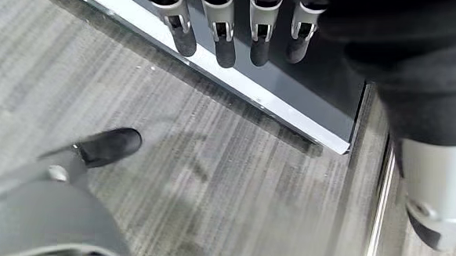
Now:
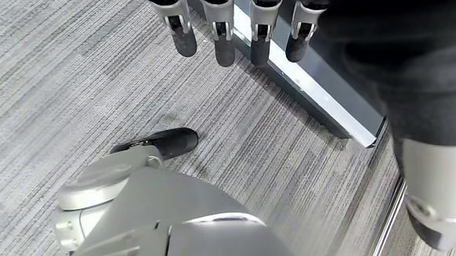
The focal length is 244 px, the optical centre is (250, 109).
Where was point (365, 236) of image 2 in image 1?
[356, 238]
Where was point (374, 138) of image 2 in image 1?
[348, 144]
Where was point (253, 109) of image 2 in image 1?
[220, 133]
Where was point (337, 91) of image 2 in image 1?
[302, 101]
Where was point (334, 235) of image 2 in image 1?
[325, 245]
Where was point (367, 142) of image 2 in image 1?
[340, 148]
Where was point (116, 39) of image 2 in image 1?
[49, 86]
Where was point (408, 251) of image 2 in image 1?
[401, 243]
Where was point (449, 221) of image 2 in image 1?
on the gripper
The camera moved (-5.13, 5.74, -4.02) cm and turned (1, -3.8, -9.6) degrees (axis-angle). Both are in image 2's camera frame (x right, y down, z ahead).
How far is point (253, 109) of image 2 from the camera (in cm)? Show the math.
In image 1: (220, 133)
Lens distortion: small
With the camera's turn undone = (220, 133) rotated by (-1, 3.8, 9.6) degrees = (232, 133)
Disparity in y = 133 - 109 = 24 px
Pixels from centre = 133 - 109 = 24 px
Depth = (focal length × move down - pixels from centre × move ahead) / disparity = (244 × 5.74 - 24 × (-4.02)) / 24 = (1400.56 - (-96.48)) / 24 = 1497.04 / 24 = 62.4 cm
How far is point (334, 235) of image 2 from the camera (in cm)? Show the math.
In image 1: (325, 245)
Lens distortion: small
With the camera's turn undone = (325, 245) rotated by (-1, 3.8, 9.6) degrees = (319, 266)
Disparity in y = 266 - 235 = 31 px
Pixels from centre = 266 - 109 = 157 px
Depth = (focal length × move down - pixels from centre × move ahead) / disparity = (244 × 5.74 - 157 × (-4.02)) / 31 = (1400.56 - (-631.14)) / 31 = 2031.7 / 31 = 65.5 cm
